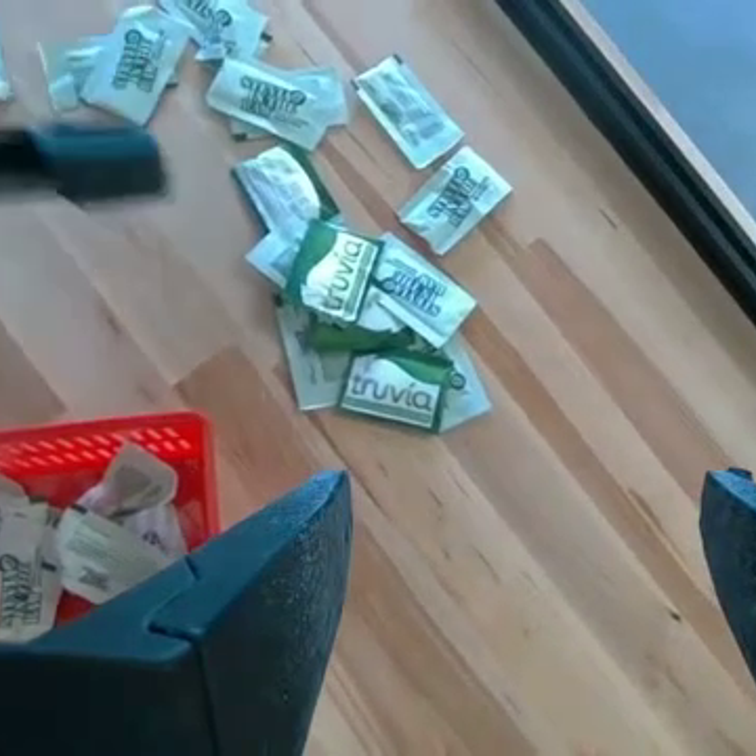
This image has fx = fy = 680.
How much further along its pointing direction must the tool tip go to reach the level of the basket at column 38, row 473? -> 0.181 metres
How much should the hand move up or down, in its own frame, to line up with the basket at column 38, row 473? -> down: 0.095 metres
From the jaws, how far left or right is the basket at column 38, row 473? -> left: 0.211 metres
